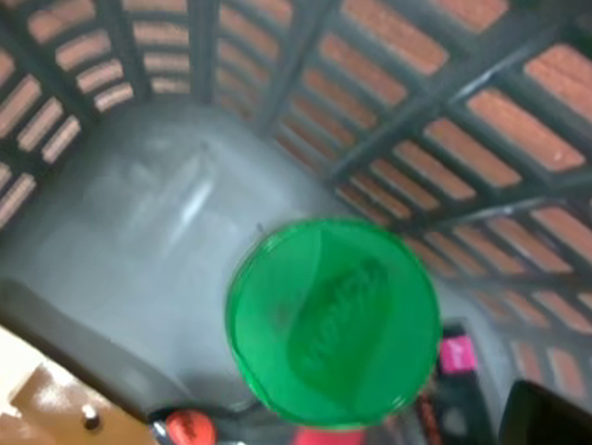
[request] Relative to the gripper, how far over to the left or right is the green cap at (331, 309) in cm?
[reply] right: 3.5 cm
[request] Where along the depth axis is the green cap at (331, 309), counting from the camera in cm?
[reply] about 17.8 cm
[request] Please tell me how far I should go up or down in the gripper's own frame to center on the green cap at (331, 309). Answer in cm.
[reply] down: 3.4 cm
